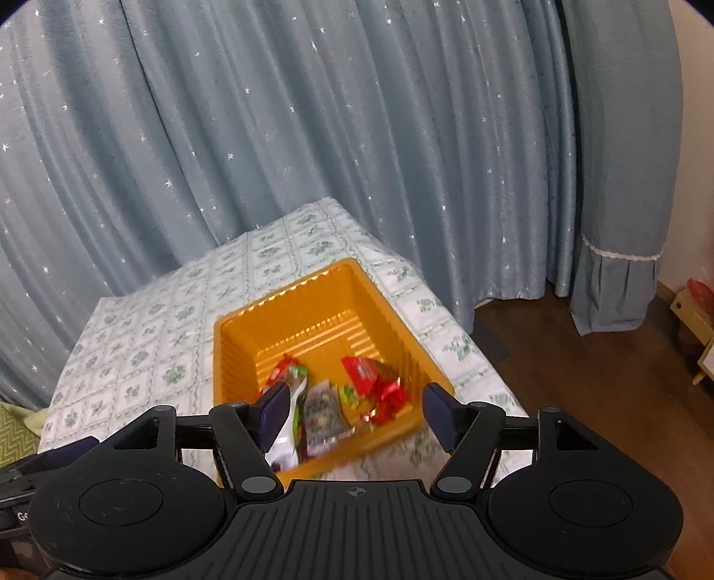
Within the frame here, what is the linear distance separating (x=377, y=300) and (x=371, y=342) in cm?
6.7

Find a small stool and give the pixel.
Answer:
(696,330)

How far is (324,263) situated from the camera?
58.4 centimetres

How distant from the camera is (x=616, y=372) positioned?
0.984 metres

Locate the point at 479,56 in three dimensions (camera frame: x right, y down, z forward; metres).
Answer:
(0.396, -0.815, 0.795)

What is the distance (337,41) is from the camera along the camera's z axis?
684 millimetres

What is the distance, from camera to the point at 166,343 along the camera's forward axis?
55.3 cm

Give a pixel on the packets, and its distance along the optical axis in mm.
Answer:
(326,402), 336 mm

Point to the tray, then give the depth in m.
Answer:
(232, 339), 0.433 m

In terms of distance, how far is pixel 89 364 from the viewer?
0.595 meters

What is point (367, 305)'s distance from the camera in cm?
40.3

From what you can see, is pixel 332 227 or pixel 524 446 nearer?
pixel 524 446

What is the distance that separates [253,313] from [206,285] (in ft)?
1.011

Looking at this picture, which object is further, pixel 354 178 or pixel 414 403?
pixel 354 178

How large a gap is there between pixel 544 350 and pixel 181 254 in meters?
1.323

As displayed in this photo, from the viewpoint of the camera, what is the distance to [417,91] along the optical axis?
73.4cm

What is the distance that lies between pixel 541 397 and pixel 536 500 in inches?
47.86

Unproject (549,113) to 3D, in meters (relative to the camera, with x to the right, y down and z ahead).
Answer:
(0.665, -0.676, 0.864)

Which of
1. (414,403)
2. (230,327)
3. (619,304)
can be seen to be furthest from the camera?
(619,304)

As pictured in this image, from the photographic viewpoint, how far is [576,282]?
1141 mm
